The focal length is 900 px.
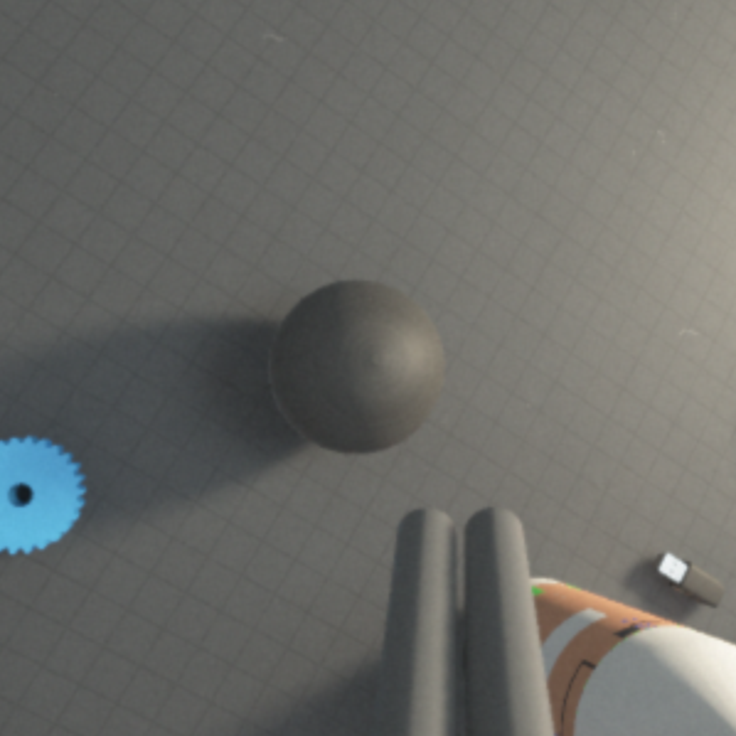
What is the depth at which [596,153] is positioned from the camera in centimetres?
41.1

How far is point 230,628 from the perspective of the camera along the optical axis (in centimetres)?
36.0

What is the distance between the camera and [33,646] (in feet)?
1.13

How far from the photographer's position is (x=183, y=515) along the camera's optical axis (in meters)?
0.36

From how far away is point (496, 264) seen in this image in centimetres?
39.6

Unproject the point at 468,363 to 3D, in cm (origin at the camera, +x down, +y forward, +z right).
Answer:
(-0.2, 38.9, 4.5)

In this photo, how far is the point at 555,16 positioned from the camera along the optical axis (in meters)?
0.41

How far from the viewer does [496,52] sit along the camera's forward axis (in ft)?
1.32

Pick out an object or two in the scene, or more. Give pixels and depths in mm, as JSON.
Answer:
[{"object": "ball", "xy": [355, 368], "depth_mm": 311}, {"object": "gear", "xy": [6, 508], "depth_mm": 328}, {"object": "plug", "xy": [690, 579], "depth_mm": 393}, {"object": "bottle", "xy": [692, 729], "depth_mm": 241}]

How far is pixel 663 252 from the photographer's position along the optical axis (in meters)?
0.41
